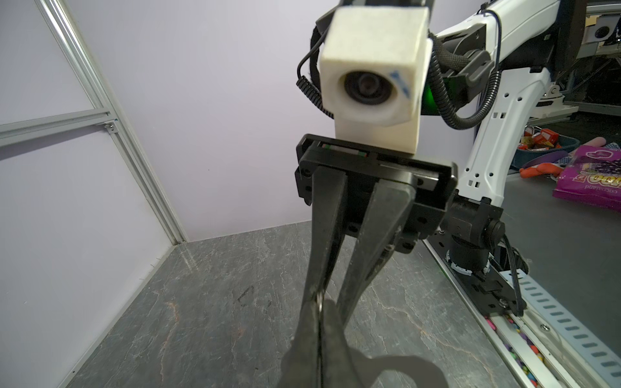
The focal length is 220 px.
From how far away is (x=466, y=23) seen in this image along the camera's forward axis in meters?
0.24

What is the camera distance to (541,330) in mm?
319

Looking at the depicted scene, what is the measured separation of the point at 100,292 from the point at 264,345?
41.9cm

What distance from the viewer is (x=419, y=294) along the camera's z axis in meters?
0.40

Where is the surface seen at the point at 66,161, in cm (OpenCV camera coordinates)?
(-54.0, -6.0, 47.3)

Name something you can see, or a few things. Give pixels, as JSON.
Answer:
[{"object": "keyring", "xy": [413, 362]}, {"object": "small ring", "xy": [320, 300]}]

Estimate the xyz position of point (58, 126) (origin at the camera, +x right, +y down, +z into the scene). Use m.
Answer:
(-0.518, -0.122, 0.440)

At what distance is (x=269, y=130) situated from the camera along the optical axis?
24.30 inches

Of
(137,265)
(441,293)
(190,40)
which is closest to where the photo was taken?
(441,293)

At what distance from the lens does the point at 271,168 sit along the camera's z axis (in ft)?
2.17

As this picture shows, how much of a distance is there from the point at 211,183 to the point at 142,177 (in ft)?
0.62

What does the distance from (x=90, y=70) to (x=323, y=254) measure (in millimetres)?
743

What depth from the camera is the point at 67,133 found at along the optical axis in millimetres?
481

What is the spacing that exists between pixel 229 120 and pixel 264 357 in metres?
0.53

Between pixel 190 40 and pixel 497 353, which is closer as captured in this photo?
pixel 497 353

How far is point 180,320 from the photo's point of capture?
0.45m

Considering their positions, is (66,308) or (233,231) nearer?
(66,308)

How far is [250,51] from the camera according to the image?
0.54m
